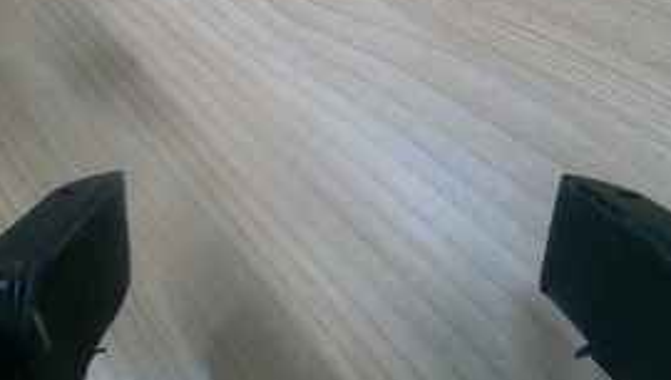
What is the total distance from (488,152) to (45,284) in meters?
0.101

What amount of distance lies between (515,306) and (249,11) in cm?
11.6

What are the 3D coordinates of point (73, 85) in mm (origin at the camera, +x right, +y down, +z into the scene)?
(-83, -33, 162)

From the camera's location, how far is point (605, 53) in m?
0.142

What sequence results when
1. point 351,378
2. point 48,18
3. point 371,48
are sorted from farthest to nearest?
point 48,18
point 371,48
point 351,378

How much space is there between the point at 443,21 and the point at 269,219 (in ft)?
0.250

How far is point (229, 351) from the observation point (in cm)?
11.4

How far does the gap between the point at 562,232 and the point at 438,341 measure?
37 millimetres

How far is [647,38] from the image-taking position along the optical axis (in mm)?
143

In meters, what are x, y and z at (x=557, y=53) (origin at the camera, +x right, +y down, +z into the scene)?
(0.057, -0.035, 0.144)

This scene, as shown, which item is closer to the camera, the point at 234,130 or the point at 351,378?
the point at 351,378

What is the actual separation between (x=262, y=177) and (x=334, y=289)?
1.38 inches

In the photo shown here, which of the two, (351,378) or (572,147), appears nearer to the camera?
(351,378)

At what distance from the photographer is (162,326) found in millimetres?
119

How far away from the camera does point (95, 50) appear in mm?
169

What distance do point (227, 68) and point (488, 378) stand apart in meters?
0.107

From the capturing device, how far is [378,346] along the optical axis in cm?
11.1

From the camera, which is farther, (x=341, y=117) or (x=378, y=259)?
(x=341, y=117)

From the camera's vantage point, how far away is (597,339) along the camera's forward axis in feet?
0.270

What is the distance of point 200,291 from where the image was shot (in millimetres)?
122

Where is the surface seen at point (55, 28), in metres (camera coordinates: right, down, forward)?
(-0.097, -0.056, 0.177)

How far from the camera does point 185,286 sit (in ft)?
0.403

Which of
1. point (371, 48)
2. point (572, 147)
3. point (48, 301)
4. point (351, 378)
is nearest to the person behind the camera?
point (48, 301)
